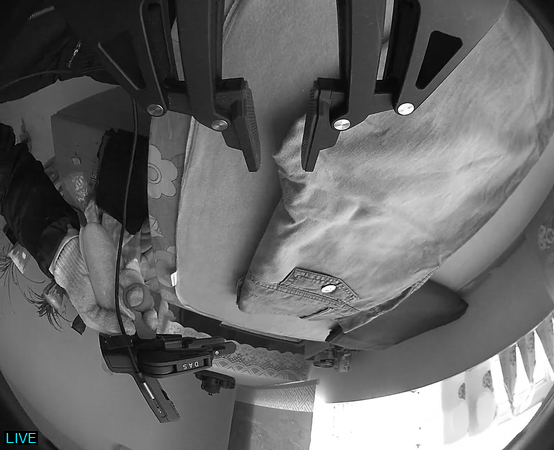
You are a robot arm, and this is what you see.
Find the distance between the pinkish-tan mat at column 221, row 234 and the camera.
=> Around 245 millimeters
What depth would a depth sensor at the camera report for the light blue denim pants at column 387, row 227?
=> Around 210 millimeters
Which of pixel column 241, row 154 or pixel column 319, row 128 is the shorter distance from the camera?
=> Pixel column 319, row 128
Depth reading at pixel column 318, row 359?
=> Around 629 millimeters
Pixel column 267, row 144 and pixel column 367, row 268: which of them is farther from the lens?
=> Pixel column 367, row 268
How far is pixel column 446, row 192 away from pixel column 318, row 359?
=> Around 698 millimeters
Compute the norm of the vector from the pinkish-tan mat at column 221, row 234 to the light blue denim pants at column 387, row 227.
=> Around 190 millimeters
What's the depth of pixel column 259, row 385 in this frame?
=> Around 1082 millimeters
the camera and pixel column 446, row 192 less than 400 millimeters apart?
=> Yes
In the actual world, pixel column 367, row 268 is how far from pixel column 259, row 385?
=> Around 1339 millimeters
